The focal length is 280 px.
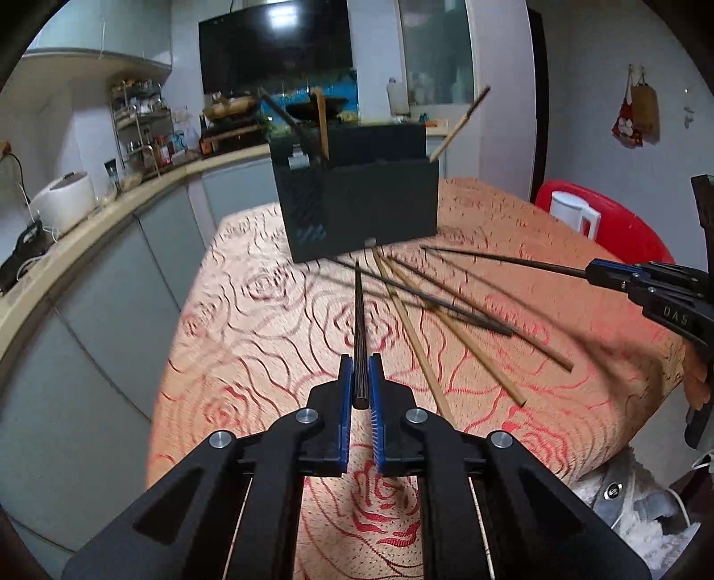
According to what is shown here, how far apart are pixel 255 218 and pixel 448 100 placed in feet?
3.505

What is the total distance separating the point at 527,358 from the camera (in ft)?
0.655

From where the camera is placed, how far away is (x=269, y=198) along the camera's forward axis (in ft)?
3.660

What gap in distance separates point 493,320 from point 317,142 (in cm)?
25.8

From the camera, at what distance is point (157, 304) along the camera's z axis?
27.72 inches

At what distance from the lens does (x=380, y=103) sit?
55.10 inches

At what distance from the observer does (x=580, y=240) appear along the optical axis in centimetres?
36.2

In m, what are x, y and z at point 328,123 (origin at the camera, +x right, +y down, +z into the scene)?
(-0.144, -0.896, 1.222)

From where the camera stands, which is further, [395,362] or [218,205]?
[218,205]

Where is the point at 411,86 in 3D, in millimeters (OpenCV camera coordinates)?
(328, -1246, 1261)

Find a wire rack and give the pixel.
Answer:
(139, 121)

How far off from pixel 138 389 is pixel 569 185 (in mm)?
1495

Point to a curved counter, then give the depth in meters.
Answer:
(134, 196), 0.587 meters

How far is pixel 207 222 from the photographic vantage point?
1.109 m

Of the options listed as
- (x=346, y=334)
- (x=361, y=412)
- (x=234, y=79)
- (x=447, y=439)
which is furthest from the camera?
(x=234, y=79)

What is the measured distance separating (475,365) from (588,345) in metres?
0.132

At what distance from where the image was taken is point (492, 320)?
0.779 feet

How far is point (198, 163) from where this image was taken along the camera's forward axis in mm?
949

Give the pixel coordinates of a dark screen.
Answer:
(275, 45)

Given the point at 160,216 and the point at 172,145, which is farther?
the point at 172,145
